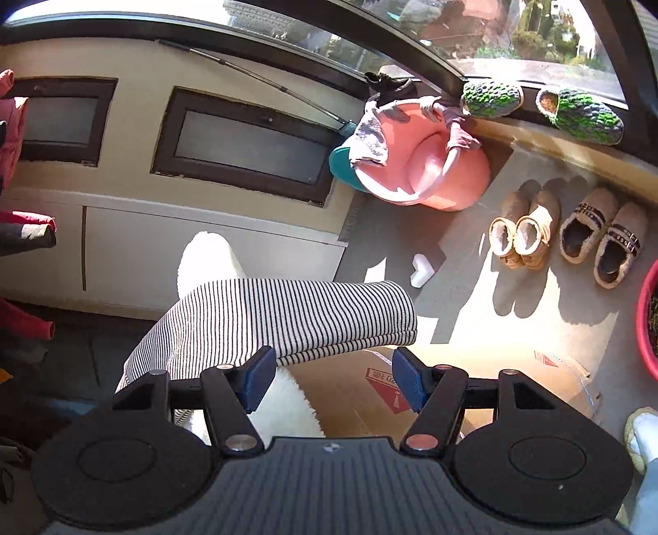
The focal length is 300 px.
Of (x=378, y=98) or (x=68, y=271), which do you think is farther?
(x=68, y=271)

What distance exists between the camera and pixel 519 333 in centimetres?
71.3

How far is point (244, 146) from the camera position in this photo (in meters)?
1.360

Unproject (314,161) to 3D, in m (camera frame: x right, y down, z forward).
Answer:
(-0.092, -0.613, 1.538)

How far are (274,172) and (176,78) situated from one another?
703 millimetres

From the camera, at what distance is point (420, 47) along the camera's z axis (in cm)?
64.6

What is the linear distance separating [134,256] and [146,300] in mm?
276

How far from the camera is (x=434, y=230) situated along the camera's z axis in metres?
1.065

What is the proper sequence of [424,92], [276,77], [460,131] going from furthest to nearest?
[276,77]
[424,92]
[460,131]

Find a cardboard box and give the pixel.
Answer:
(370,395)

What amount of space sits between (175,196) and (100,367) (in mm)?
1118

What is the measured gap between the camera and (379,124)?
1.058 m

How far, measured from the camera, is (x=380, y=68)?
3.702 feet

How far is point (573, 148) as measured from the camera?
0.519 metres

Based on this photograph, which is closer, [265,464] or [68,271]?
[265,464]

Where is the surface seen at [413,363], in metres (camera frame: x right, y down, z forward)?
(0.030, 0.031, 0.108)

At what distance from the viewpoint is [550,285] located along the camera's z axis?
0.637 meters

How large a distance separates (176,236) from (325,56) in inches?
44.99
